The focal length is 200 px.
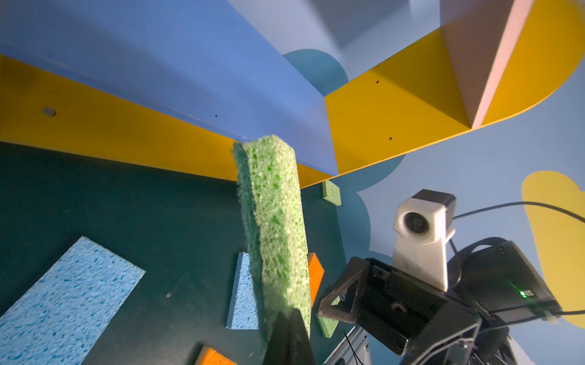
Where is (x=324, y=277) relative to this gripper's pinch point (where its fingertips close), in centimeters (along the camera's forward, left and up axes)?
(52.9, -11.2, -16.9)

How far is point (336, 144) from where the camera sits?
49.7cm

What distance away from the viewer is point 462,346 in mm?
154

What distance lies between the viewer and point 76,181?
0.770 feet

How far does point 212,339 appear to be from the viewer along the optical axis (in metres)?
0.320

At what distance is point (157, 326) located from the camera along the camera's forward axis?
26.7cm

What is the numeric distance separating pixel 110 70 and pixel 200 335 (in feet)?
1.049

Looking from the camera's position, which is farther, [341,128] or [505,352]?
[341,128]

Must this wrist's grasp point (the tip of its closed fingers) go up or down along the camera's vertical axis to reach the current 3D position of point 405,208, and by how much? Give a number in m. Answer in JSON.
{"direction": "up", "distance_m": 0.044}

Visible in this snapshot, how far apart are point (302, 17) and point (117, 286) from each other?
0.526m

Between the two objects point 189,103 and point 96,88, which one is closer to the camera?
point 96,88

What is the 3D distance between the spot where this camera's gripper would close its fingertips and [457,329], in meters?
0.140

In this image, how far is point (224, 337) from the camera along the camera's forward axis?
0.336 m

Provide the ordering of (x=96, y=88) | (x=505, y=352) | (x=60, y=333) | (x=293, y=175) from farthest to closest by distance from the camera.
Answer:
(x=505, y=352), (x=60, y=333), (x=96, y=88), (x=293, y=175)

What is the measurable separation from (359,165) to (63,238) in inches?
18.99

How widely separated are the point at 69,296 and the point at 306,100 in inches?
17.74

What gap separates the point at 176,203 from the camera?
31.9 centimetres

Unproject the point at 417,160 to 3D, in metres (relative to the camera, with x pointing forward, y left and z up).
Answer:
(0.679, -0.428, 0.124)

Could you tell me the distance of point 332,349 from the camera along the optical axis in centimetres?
58.0

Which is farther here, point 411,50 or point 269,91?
point 411,50

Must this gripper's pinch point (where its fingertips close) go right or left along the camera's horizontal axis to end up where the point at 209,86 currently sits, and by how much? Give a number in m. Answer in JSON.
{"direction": "left", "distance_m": 0.089}

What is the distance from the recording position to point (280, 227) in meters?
0.092

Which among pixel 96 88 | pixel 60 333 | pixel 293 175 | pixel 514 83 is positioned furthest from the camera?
pixel 514 83

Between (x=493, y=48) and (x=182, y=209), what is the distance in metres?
0.422

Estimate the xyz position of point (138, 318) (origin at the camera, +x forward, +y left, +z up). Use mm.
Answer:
(254, 186, -136)

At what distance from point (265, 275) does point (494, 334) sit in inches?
10.43

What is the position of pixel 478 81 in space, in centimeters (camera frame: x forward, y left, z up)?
(27.0, -25.0, 14.7)
